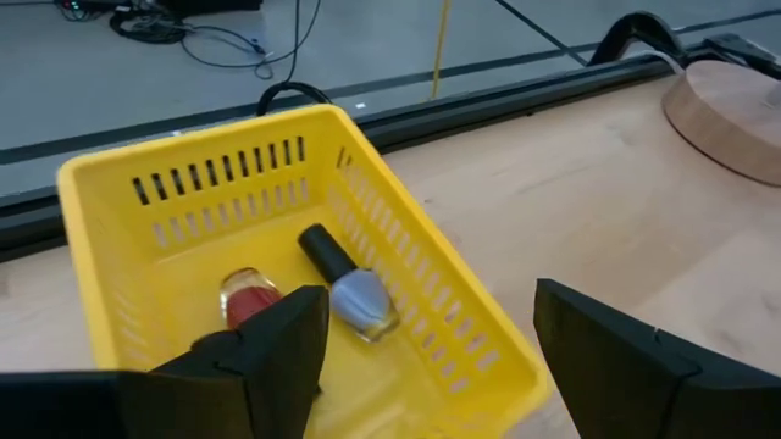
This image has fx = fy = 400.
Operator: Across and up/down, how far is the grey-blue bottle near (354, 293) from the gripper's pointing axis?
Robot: The in-plane displacement from the gripper axis to the grey-blue bottle near (354, 293) amounts to 1.1 inches to the left and 1.2 inches down.
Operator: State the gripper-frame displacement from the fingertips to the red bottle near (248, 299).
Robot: It needs 2.8 inches to the left, 1.2 inches down and 1.8 inches forward.
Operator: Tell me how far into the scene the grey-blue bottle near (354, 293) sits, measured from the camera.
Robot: It's roughly 6.8 inches from the lens.
